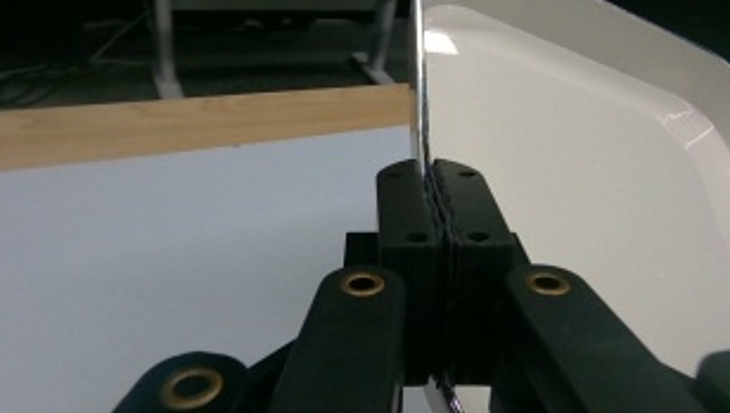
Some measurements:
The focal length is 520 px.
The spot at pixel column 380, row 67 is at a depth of 81.5 in.
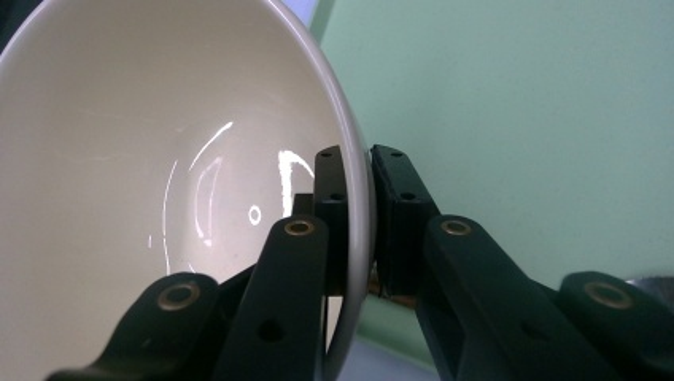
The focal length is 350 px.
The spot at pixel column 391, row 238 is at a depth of 3.3 in.
